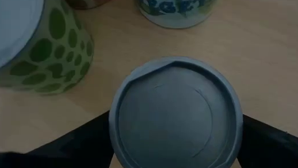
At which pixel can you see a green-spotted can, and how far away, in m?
(37,46), 0.082 m

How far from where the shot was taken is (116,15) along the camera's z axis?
0.14 m

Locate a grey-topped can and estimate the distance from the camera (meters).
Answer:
(175, 121), 0.095 meters

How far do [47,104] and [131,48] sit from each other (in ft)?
0.23

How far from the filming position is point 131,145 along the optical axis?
0.305ft

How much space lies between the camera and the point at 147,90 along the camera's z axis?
9.7 centimetres

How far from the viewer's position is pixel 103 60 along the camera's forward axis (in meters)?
0.13

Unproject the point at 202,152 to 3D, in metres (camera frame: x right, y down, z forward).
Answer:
(0.027, 0.034, 0.091)

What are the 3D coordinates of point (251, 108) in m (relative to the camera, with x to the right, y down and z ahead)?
(0.069, 0.016, 0.120)

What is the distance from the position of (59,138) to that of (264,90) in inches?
4.86

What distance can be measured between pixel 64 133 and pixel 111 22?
83 mm

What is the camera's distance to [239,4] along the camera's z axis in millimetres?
131

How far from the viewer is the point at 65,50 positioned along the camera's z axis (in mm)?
99

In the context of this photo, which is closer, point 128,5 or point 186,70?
point 186,70

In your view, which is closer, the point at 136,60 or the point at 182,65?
the point at 182,65

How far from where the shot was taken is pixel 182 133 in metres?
0.09

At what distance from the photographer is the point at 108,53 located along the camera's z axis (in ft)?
0.43

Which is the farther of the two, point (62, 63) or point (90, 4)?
point (90, 4)
